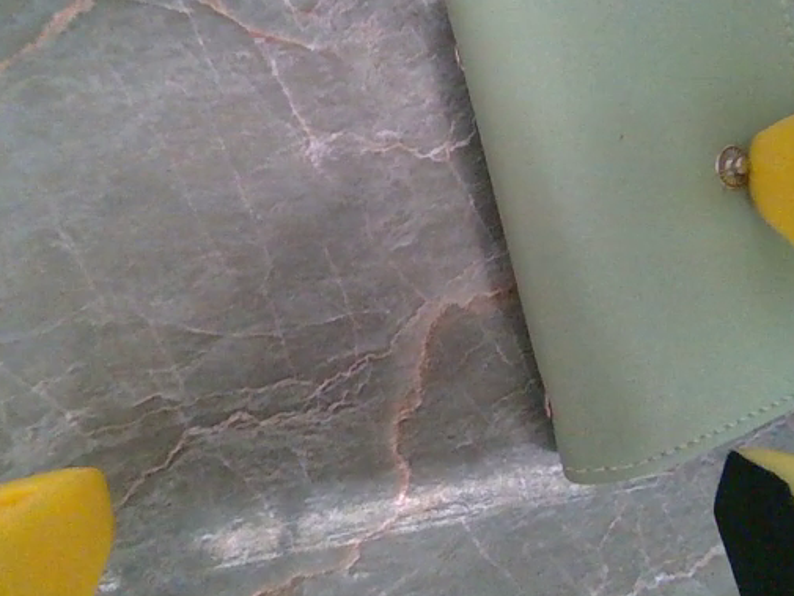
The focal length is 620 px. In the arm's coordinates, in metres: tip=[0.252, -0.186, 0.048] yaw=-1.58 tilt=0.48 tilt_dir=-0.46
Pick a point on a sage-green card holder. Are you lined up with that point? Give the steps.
Sage-green card holder: at (629, 46)
Going straight down, the gripper lands at: (376, 417)
Gap right in the image ≈ 0.045 m
Gap up in the image ≈ 0.071 m
Image right, in the arm's axes = (cos(yaw), sin(yaw)) = (cos(-1.58), sin(-1.58)) = (-0.009, -1.000)
Image up, in the arm's axes = (-sin(yaw), cos(yaw)) = (1.000, -0.009)
Move = gap right × image right + gap up × image up = 0.045 × (-0.009, -1.000) + 0.071 × (1.000, -0.009) = (0.071, -0.046) m
Target = tip + move = (0.252, -0.186) + (0.071, -0.046) = (0.323, -0.232) m
Distance to move = √(0.071² + (-0.046)²) = 0.085 m
Lined up (within 0.02 m)? 0.085 ≥ 0.02, so no
